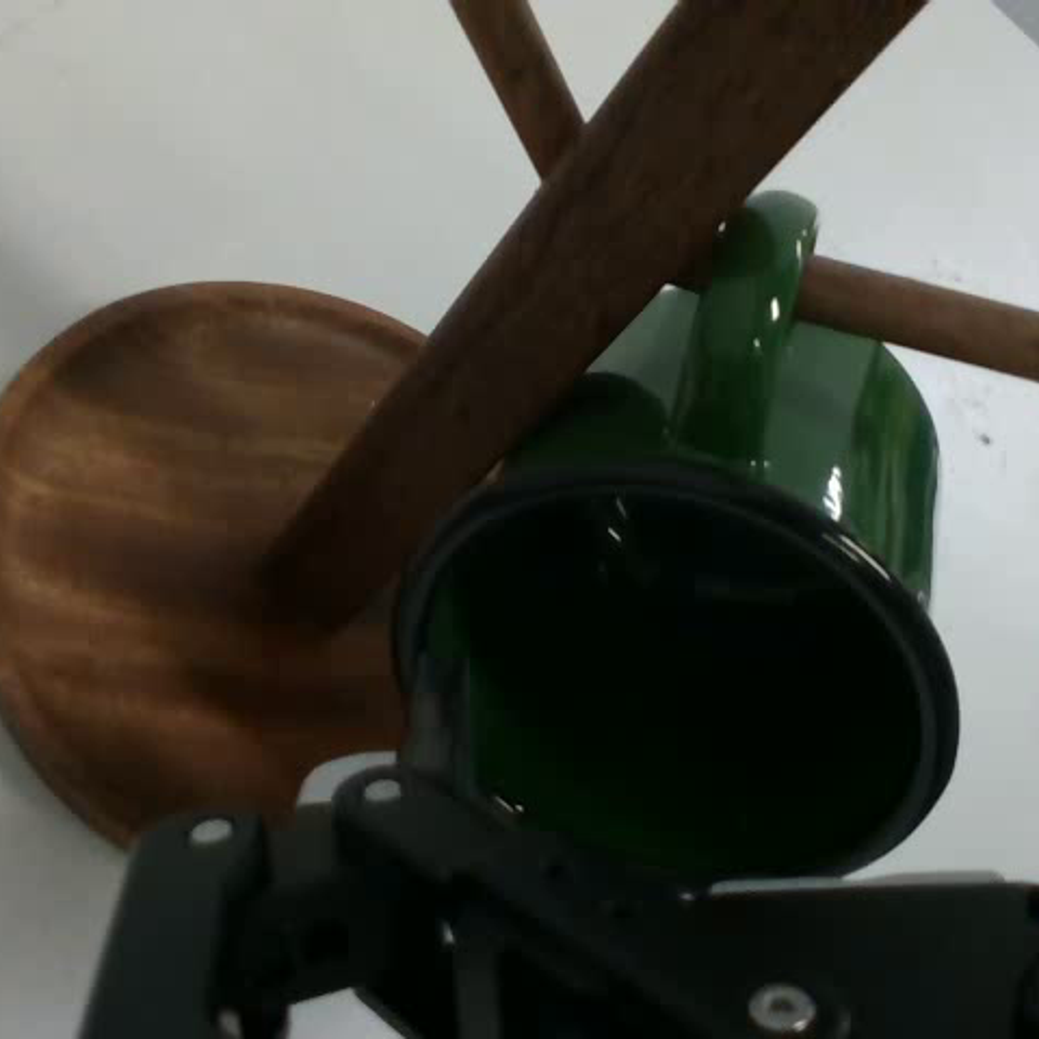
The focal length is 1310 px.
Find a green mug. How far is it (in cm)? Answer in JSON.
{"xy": [713, 650], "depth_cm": 25.9}
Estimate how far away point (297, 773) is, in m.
0.268
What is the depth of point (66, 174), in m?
0.322
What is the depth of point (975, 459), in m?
0.470
